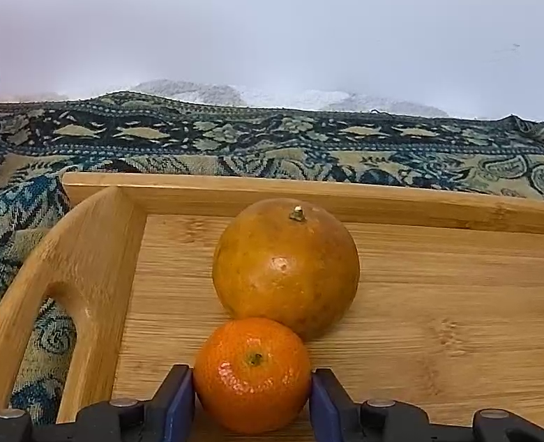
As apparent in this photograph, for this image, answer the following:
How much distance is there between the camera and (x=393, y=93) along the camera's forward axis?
49.1cm

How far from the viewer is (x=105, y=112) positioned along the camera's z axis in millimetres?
368

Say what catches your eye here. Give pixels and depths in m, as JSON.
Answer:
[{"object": "small mandarin", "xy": [252, 377], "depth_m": 0.144}, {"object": "wooden tray", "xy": [467, 318], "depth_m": 0.209}, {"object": "larger brownish orange", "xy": [287, 267], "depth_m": 0.169}]

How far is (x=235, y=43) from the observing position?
451 millimetres

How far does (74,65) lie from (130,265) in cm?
30.7

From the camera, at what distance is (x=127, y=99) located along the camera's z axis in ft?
1.294

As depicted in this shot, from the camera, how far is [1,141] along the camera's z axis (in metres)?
0.329

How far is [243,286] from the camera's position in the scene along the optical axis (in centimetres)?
16.9

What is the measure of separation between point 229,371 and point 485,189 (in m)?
0.243

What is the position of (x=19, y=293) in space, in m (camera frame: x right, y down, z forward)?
(-0.082, 0.023, 0.154)

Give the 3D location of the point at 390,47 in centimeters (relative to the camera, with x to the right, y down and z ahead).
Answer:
(11.3, -16.5, 46.6)

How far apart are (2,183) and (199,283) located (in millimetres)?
153

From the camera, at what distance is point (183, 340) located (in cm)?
18.7

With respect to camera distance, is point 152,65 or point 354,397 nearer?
point 354,397

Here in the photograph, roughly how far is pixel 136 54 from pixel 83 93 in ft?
0.208

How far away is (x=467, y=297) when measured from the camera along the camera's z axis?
0.722 ft

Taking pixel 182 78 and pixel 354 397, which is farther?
pixel 182 78

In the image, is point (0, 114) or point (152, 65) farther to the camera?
point (152, 65)
